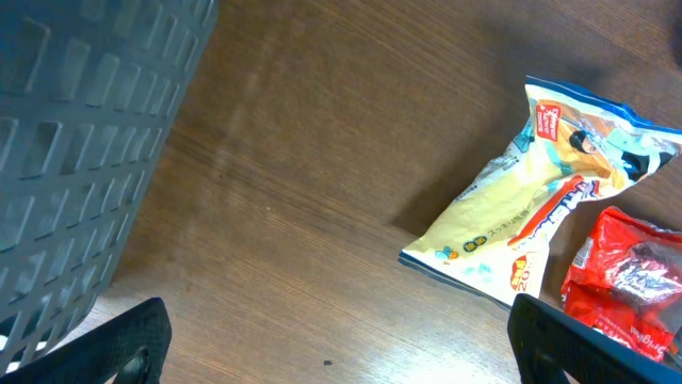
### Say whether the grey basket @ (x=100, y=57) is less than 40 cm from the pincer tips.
Yes.

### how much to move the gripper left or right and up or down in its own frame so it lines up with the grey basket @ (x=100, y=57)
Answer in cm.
11.0 left and 5.9 up

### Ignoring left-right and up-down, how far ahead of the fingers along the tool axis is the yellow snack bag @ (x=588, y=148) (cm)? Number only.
15.4

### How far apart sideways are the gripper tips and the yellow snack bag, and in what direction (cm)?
17.0 right

